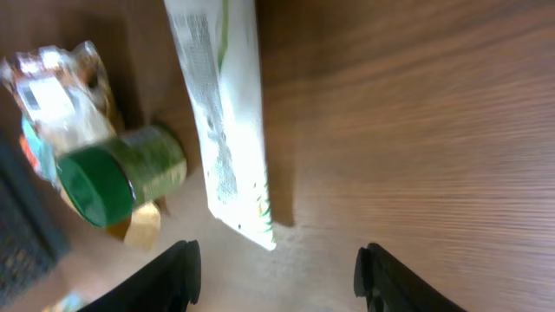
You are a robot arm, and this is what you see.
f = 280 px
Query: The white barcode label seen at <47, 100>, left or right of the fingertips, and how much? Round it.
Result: My estimate is 0.24 m left.
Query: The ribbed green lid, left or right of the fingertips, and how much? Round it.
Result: My estimate is 0.13 m left.
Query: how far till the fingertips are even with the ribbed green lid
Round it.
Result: 0.10 m or so.
